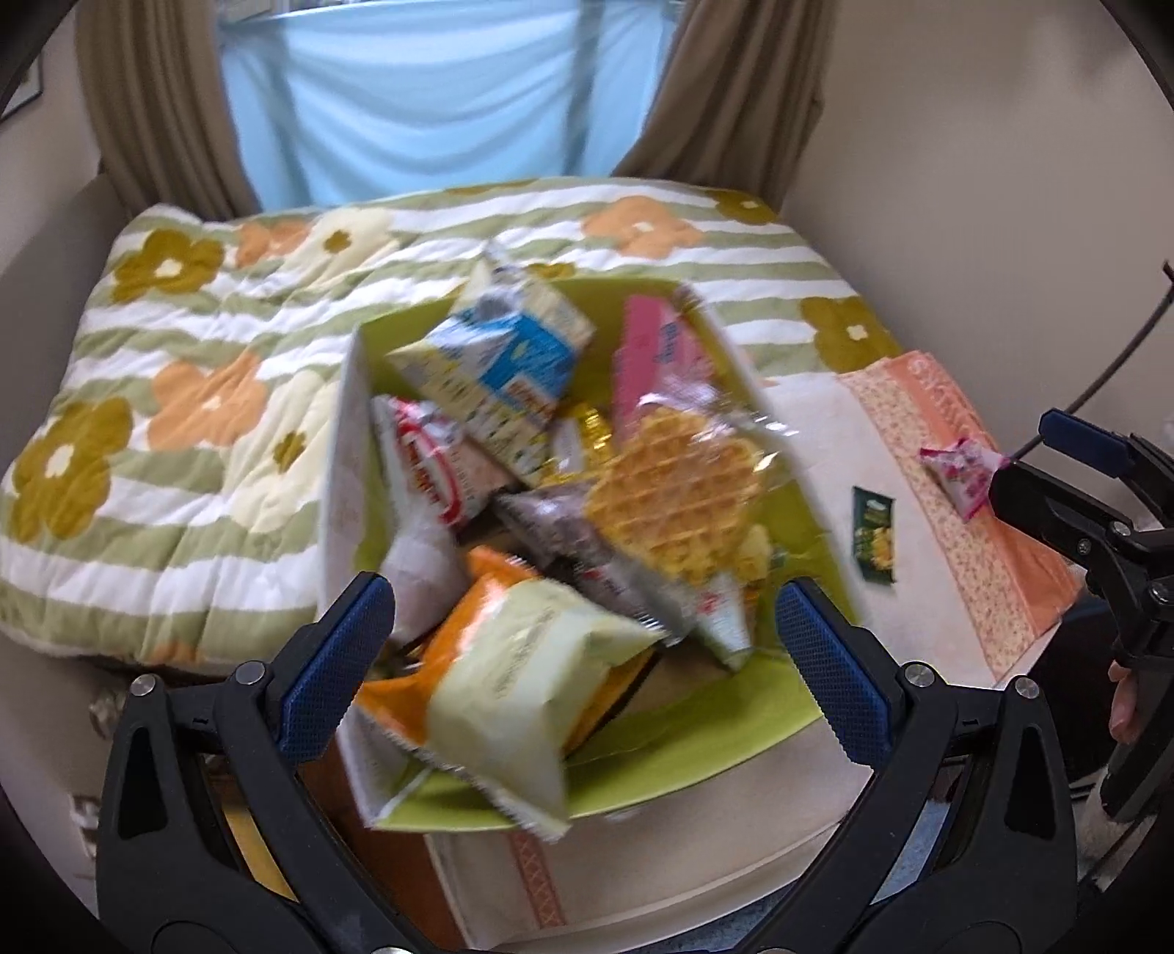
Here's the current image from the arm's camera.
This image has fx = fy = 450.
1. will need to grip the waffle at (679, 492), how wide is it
7.4 cm
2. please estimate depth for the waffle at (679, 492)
21.3 cm
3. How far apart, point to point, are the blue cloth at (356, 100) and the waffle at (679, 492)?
140.9 cm
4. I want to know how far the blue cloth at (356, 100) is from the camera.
88.3 cm
